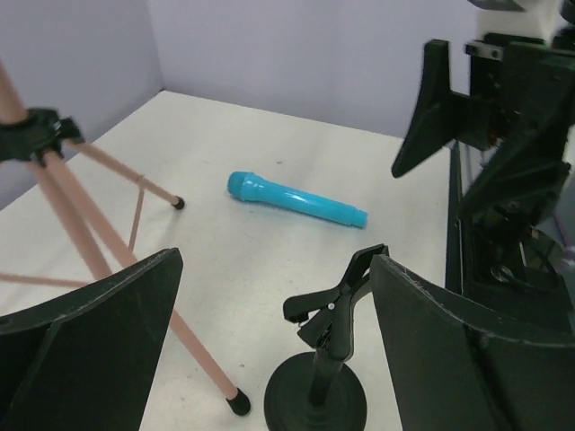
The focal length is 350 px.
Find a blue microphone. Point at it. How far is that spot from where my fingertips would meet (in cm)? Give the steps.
Where the fingertips would meet: at (273, 260), depth: about 14.9 cm
Blue microphone: at (296, 199), depth: about 56.9 cm
Ahead = object depth - fingertip depth = 56.9 - 14.9 = 42.0 cm
Right of the fingertips: about 2.3 cm
Down from the fingertips: about -4.9 cm
Distance = sqrt(ahead^2 + right^2 + down^2) = sqrt(42.0^2 + 2.3^2 + (-4.9)^2) = 42.3 cm
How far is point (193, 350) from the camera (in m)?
0.332
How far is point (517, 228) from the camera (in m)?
0.509
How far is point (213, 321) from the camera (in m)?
0.446
